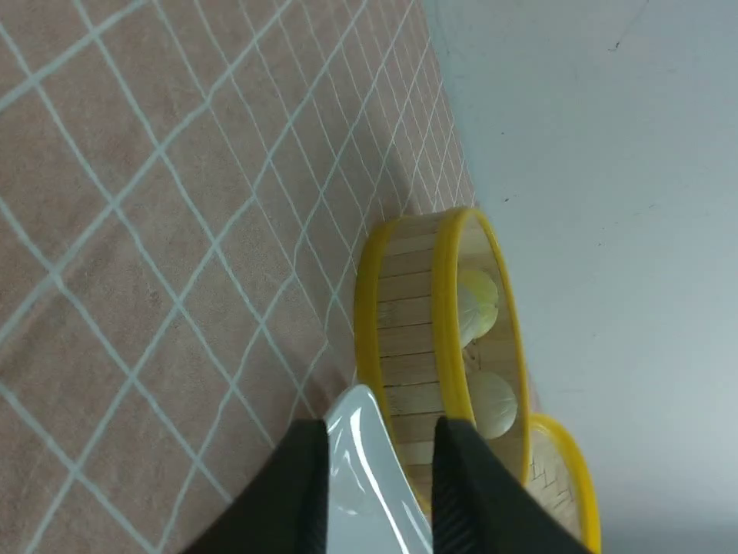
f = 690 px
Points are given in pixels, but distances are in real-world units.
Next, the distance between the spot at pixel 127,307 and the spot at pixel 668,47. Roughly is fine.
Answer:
66 cm
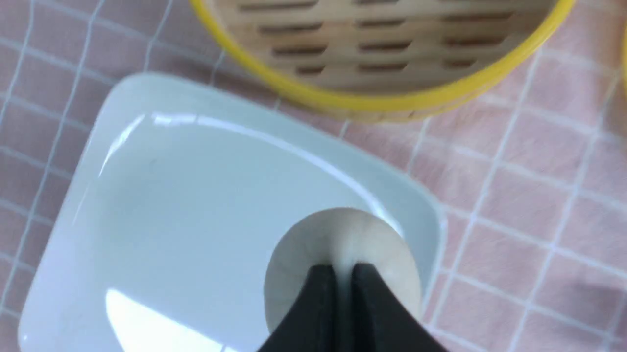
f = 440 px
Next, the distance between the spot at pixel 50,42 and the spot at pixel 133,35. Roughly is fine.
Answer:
7 cm
